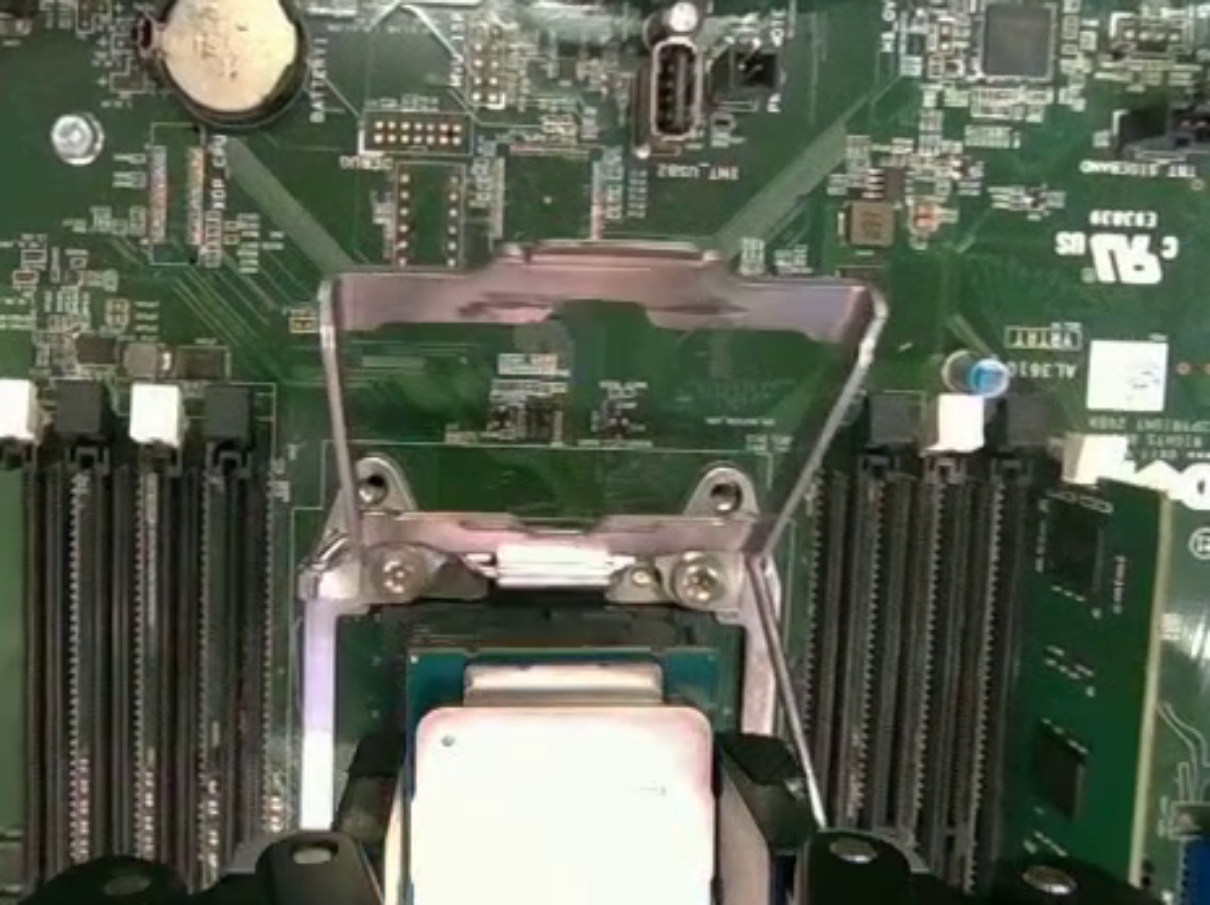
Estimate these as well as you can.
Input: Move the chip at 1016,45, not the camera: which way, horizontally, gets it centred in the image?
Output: Left.
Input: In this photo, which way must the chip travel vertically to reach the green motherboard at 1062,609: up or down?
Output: Down.
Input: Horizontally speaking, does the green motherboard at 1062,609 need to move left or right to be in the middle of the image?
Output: Left.
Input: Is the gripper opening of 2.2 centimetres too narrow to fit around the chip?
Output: No.
